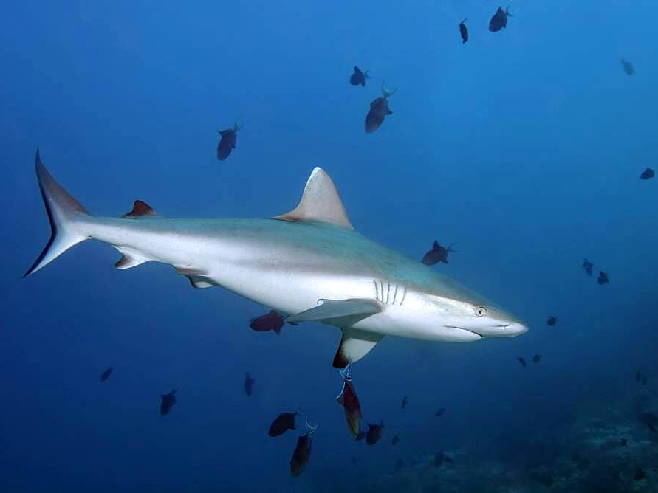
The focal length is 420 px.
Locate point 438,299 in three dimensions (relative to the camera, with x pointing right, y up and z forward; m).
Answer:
(0.79, -0.38, 3.05)

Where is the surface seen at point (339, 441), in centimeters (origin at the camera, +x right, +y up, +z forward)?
(101, -1868, 4054)

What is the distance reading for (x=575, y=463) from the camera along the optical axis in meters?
14.0

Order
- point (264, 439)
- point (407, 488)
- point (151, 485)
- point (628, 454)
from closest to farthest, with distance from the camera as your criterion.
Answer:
point (628, 454), point (407, 488), point (151, 485), point (264, 439)

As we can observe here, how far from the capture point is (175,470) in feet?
163

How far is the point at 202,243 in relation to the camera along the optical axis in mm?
3667

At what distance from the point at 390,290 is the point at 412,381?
2096 inches

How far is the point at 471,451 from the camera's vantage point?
842 inches

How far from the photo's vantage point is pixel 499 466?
694 inches

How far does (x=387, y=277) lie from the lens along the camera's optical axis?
3255 mm

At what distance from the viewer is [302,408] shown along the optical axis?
50093 mm

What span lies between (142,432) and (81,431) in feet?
55.3

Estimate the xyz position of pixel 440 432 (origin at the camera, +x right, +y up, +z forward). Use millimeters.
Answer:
(7533, -12545, 28485)

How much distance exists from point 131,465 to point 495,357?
52.8m

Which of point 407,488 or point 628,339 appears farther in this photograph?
point 628,339

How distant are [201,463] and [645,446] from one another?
4852 cm

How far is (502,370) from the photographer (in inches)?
1829

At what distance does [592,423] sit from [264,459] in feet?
126

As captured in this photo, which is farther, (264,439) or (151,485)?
(264,439)

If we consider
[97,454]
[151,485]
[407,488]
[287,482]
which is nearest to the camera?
[407,488]

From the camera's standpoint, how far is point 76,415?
265 feet

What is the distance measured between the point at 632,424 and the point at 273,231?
20033 millimetres
